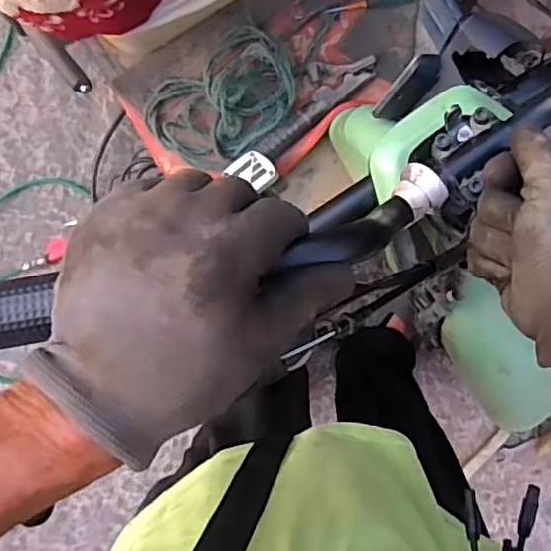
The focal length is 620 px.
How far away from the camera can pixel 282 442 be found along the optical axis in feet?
1.881

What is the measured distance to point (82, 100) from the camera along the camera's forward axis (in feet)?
4.415

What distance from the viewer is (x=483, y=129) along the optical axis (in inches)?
17.00

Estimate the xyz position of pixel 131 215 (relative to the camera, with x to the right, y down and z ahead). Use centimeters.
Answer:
(-6.0, -2.9, 28.6)

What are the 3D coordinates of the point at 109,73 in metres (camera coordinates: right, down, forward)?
(-0.273, -0.351, 1.081)

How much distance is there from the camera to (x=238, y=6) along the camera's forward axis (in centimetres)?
100.2

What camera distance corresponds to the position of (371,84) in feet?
3.276

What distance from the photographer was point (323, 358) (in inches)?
52.97

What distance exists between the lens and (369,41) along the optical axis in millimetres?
1003

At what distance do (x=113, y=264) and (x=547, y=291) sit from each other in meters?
0.224

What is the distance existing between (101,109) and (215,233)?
116.9 cm

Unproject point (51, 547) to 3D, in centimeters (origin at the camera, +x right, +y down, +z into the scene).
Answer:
(-43.6, 54.0, 146.5)

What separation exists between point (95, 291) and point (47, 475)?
7.2 cm

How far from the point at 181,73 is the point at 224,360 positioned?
0.867 metres

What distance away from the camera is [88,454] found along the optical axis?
0.907 feet

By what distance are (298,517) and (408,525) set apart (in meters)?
0.079

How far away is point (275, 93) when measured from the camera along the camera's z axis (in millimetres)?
1005
